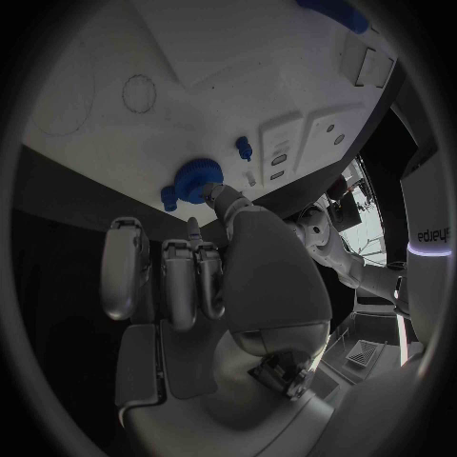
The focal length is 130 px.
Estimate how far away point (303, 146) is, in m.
0.149
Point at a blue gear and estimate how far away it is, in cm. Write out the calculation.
Location: (189, 181)
Endpoints: (179, 198), (214, 162)
Size in pixels = √((214 − 179)² + (198 − 162)²) = 50 px
True size ≈ 5.4 cm
Depth = focal length × true size ÷ size in pixels = 130 × 5.4 ÷ 50 = 14.0 cm
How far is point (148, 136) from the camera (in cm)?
8.2
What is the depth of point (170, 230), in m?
0.271
